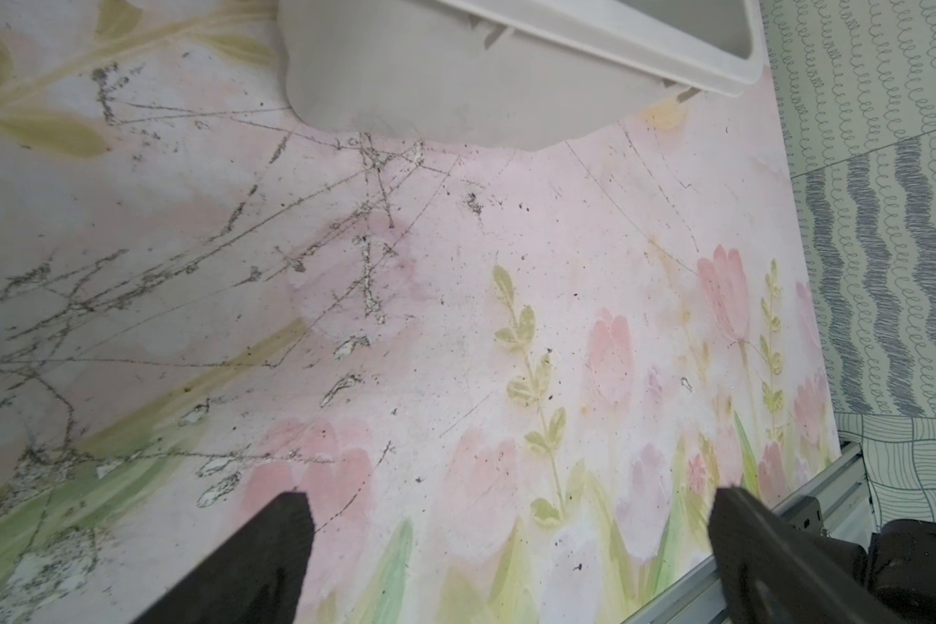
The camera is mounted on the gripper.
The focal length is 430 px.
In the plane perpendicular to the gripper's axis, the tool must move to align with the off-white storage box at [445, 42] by 2.2 cm to the left and 8.8 cm up.
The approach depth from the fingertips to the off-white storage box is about 9.8 cm.
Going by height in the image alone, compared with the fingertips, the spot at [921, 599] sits lower.
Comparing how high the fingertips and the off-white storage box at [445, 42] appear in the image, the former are lower.
